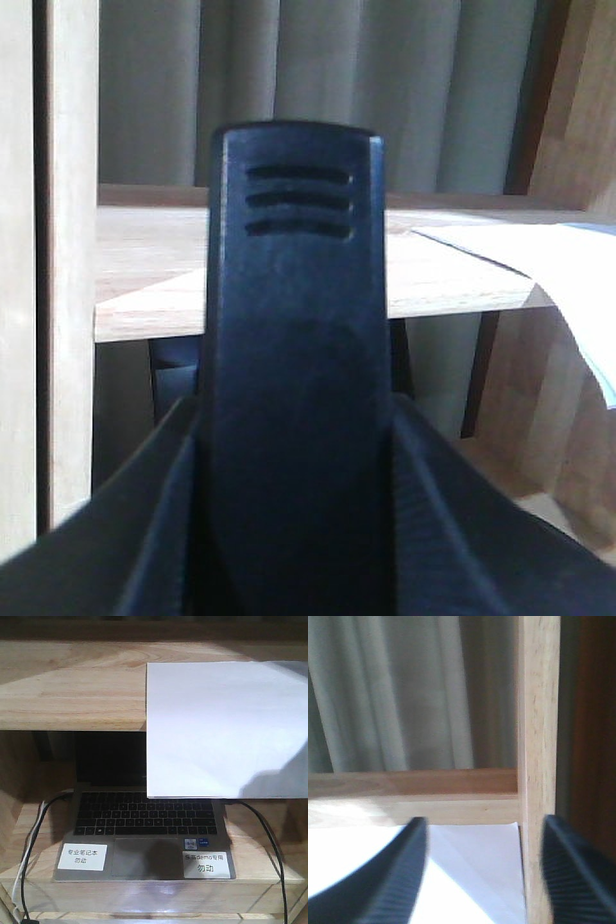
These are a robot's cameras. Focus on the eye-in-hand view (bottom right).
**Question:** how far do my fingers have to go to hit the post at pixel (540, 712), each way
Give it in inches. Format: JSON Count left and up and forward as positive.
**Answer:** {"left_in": -1.2, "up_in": 1.3, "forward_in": 2.5}

